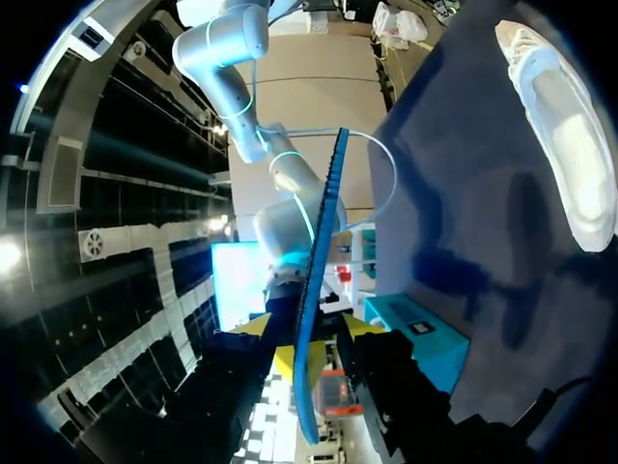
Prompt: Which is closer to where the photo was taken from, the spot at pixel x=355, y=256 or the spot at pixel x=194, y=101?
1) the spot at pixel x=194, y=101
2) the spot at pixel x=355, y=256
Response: 2) the spot at pixel x=355, y=256

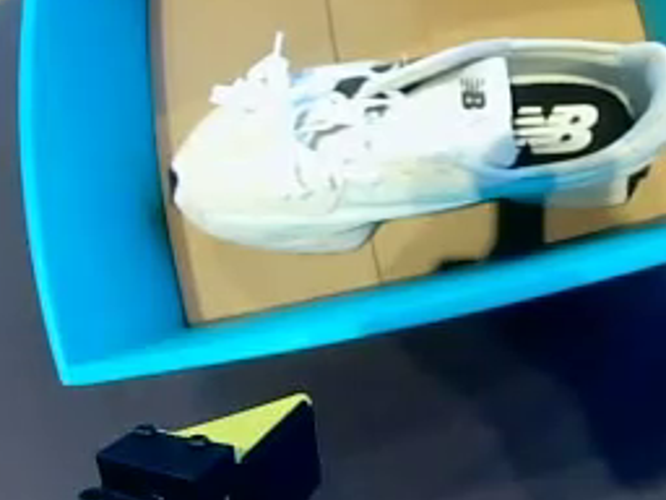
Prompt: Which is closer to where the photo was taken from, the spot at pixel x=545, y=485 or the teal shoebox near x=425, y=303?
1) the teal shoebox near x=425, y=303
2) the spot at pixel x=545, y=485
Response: 1) the teal shoebox near x=425, y=303

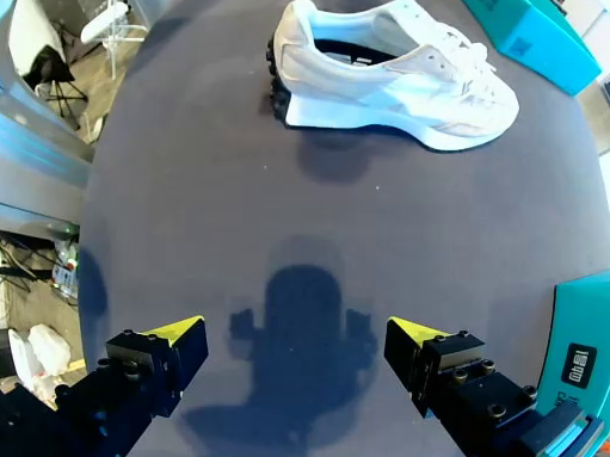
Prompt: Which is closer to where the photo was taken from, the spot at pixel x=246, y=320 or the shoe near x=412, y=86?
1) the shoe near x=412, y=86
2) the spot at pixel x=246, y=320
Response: 1) the shoe near x=412, y=86

